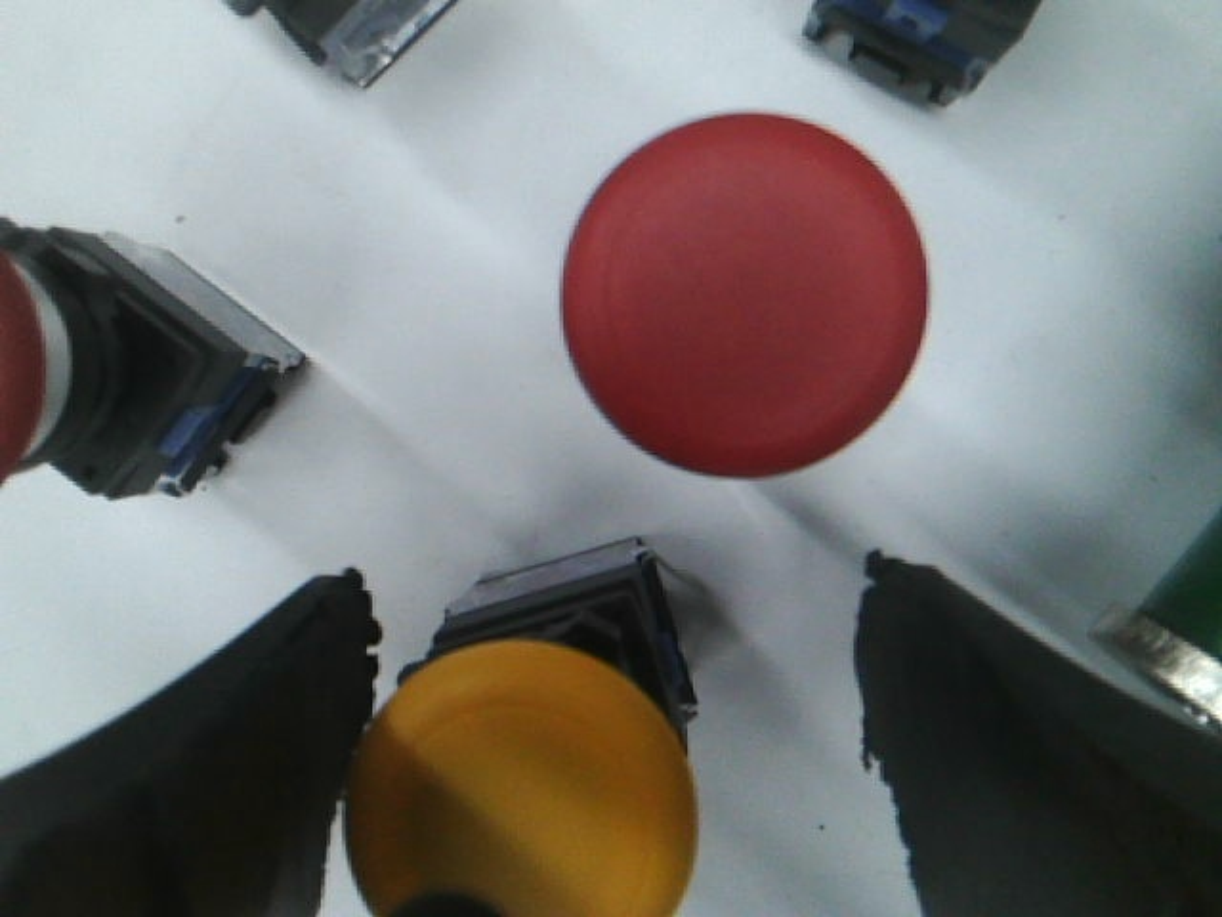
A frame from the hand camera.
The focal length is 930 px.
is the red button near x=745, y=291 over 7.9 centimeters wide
nope

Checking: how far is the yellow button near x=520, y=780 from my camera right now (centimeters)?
It's 9.9 centimeters away.

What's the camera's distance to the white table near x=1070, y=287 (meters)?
Roughly 0.168 meters.

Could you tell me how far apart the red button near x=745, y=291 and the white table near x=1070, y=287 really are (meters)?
I get 0.099 meters.

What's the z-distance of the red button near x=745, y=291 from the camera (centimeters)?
The camera is 9.6 centimeters from the red button near x=745, y=291.

